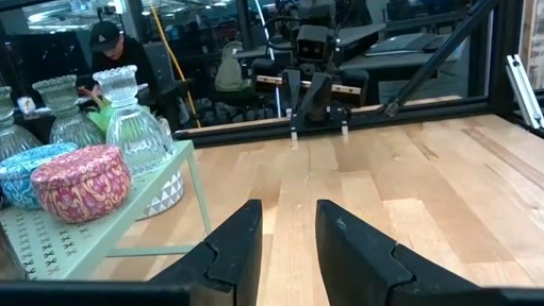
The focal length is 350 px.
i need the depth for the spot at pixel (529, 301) 36 millimetres
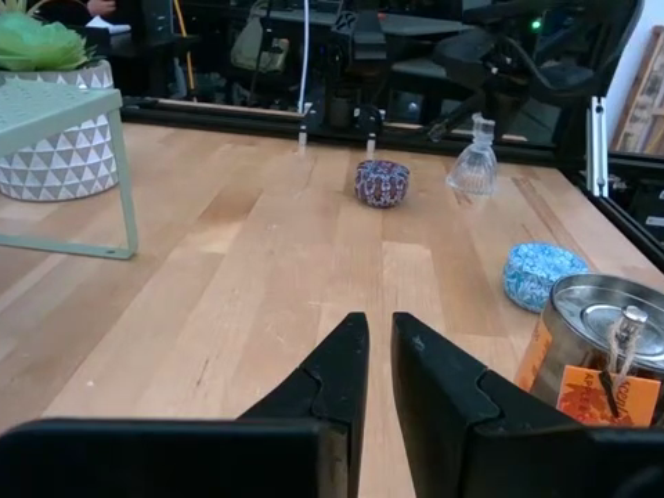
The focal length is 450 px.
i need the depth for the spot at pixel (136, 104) 781 millimetres
